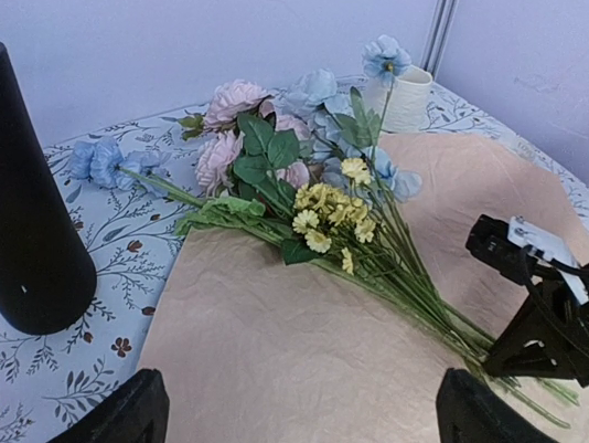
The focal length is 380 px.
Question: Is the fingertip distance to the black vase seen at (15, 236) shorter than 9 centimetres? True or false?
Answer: False

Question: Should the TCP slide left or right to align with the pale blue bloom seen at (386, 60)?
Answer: Right

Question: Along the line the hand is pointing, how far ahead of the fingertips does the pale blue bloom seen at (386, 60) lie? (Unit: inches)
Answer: Around 15.6 inches

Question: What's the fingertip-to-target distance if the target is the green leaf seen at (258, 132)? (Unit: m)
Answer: Around 0.290 metres

